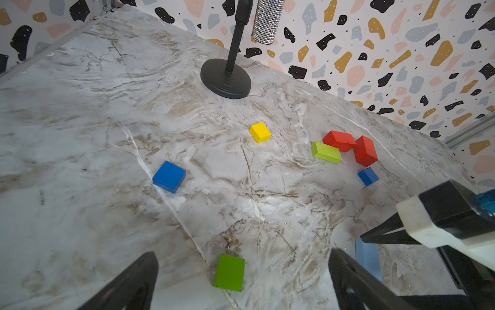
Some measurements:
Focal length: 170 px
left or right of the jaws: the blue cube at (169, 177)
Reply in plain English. Should be left.
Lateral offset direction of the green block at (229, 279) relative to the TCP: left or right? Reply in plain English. It's left for the green block at (229, 279).
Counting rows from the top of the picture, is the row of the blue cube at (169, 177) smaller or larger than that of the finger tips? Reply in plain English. The row number is smaller for the blue cube at (169, 177).
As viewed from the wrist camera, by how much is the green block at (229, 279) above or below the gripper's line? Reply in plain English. 99mm down relative to the gripper axis.
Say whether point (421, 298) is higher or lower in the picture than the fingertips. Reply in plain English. Point (421, 298) is lower in the picture.
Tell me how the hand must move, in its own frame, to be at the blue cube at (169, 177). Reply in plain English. The gripper should go 94mm left, 27mm down and 131mm forward.
